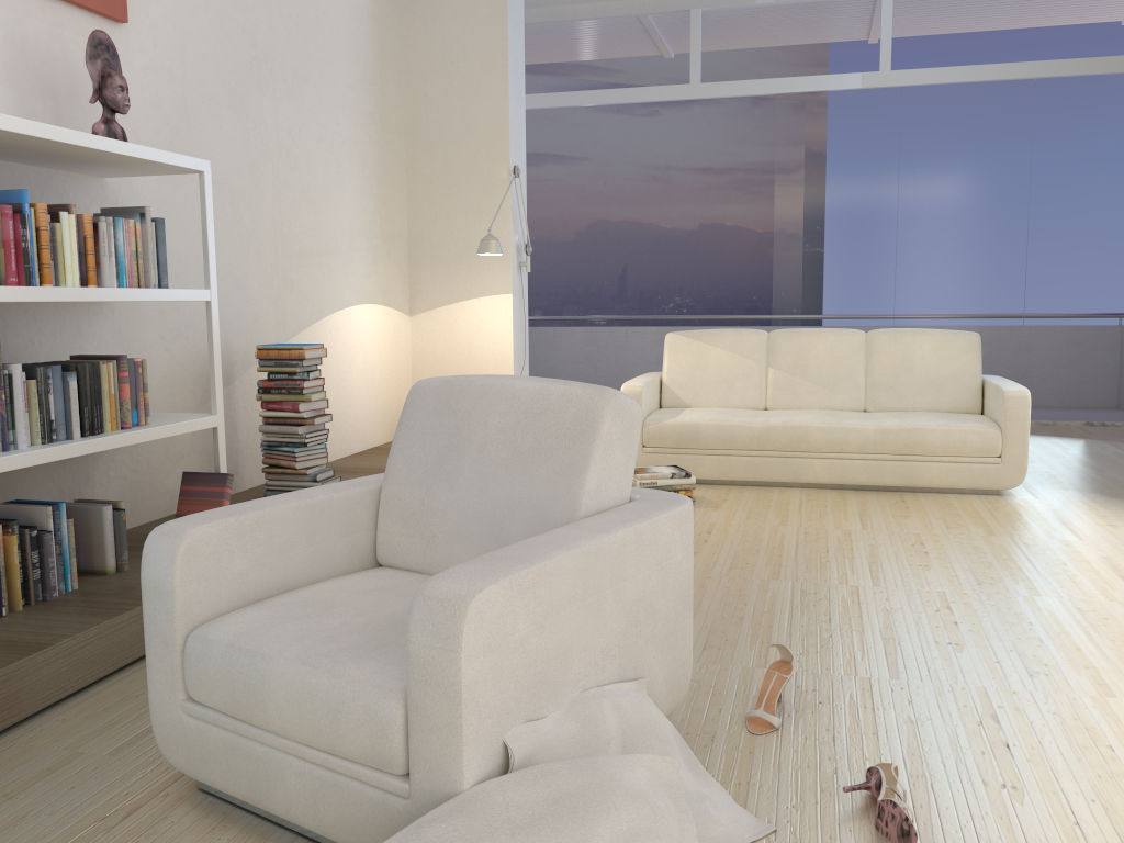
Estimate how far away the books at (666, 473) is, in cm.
507.6
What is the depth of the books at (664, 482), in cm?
508.2
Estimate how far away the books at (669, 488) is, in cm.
508.6
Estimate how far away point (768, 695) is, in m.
2.404
